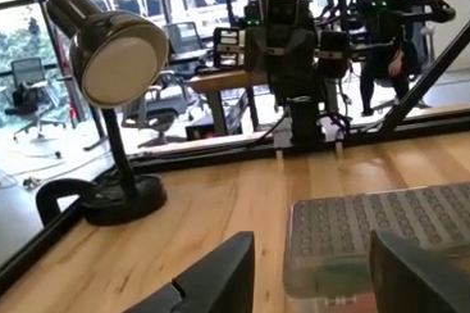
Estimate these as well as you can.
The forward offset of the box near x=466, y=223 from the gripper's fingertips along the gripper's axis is 20.8 centimeters.
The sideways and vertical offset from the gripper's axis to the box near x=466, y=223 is 14.4 centimeters right and 9.4 centimeters down.
